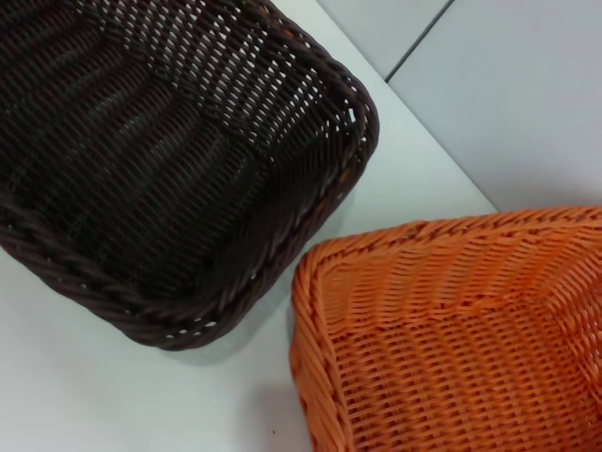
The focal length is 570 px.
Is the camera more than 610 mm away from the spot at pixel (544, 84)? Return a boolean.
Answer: False
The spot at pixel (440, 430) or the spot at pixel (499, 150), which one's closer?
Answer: The spot at pixel (440, 430).
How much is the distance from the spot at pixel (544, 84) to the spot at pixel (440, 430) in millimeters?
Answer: 254 mm.
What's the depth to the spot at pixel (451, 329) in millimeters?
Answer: 392 mm.
